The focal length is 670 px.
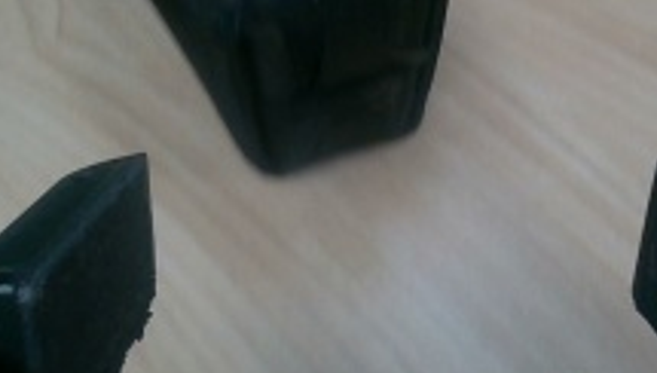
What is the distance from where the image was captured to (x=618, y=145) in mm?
204

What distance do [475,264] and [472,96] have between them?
0.064 meters

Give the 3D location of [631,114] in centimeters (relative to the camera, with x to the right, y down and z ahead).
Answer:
(9.7, -2.3, 21.1)

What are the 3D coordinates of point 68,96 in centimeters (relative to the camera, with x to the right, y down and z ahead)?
(-9.1, -3.2, 23.1)

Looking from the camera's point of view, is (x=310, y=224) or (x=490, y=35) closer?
(x=310, y=224)

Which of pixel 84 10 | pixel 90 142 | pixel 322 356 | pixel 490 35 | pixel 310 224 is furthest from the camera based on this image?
pixel 84 10

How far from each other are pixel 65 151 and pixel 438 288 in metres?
0.126

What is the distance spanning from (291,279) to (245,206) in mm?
29

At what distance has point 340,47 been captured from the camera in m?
0.164

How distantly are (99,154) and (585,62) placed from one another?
6.52 inches

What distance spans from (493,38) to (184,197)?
0.122 metres

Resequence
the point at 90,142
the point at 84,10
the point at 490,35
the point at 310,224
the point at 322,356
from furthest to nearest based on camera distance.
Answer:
the point at 84,10
the point at 490,35
the point at 90,142
the point at 310,224
the point at 322,356

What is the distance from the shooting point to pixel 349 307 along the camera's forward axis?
0.175m

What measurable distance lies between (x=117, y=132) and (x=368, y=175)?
0.084 meters

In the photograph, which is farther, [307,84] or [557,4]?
[557,4]

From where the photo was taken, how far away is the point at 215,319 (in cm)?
17.6

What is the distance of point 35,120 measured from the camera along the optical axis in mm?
225

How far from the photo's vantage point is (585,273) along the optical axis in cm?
17.8

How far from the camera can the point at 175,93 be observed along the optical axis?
8.98 inches

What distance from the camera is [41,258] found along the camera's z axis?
6.9 cm

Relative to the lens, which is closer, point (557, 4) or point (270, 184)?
point (270, 184)

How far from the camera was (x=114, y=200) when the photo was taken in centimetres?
8.5

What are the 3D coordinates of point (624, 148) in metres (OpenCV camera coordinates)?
(0.091, -0.012, 0.203)
